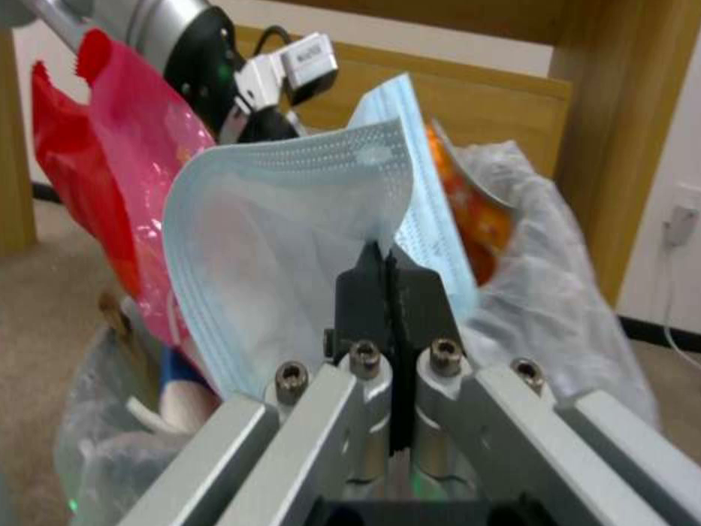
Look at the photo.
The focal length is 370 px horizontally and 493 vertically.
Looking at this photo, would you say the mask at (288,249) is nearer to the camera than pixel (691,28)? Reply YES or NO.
YES
